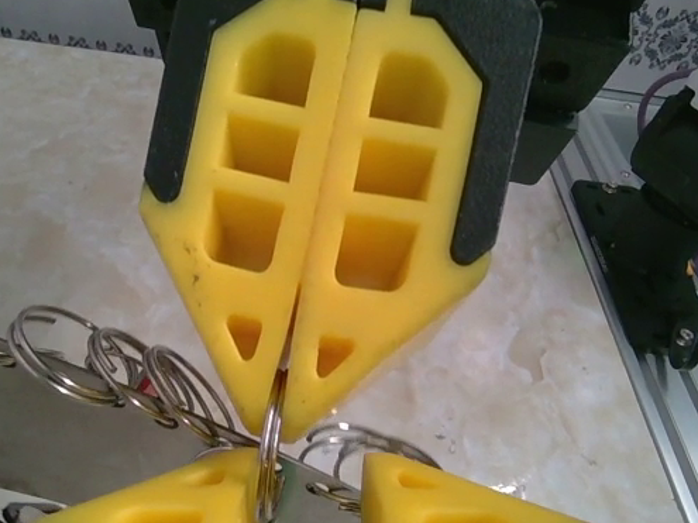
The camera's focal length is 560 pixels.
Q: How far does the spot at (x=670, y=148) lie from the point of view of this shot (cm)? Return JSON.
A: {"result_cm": 41.0}
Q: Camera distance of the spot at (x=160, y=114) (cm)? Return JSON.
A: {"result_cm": 7.8}
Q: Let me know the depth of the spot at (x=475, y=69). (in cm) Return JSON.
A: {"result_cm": 8.0}
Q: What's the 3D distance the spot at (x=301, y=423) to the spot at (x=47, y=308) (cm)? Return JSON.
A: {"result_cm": 34.2}
